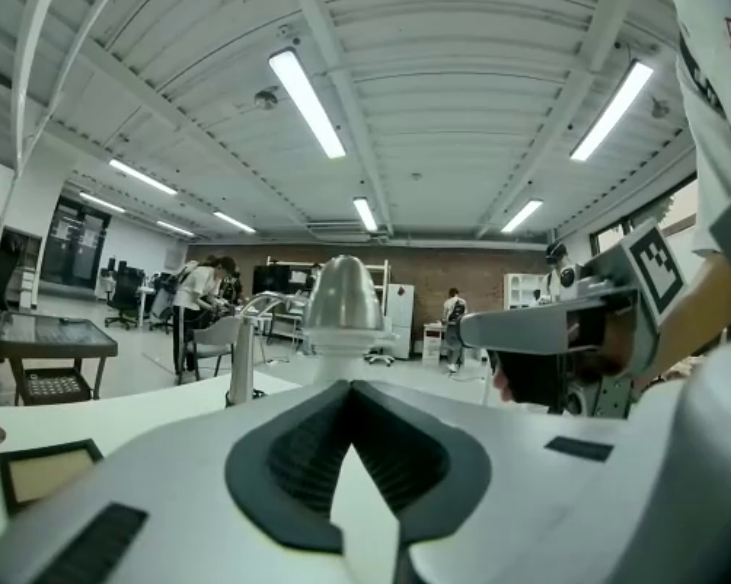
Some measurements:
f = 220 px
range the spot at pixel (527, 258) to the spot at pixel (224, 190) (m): 6.643
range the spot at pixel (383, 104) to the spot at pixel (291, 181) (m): 2.074
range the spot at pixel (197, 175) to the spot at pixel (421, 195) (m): 3.902
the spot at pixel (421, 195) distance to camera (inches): 134.9
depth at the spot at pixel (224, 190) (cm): 339.8
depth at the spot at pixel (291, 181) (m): 3.182
